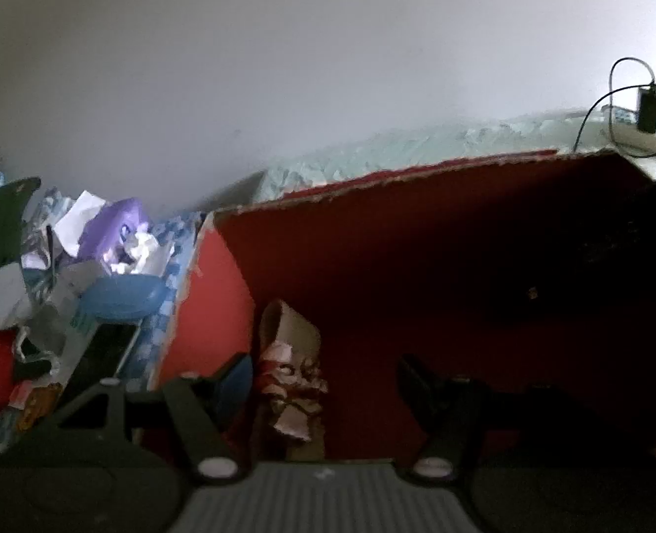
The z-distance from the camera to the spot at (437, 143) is 52.0 cm.
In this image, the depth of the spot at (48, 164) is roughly 54.5 cm.
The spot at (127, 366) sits 32.9 cm from the camera.
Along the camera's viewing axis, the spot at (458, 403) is 8.7 cm out.
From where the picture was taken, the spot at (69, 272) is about 42.2 cm away.
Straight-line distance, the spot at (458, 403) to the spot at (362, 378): 16.5 cm.
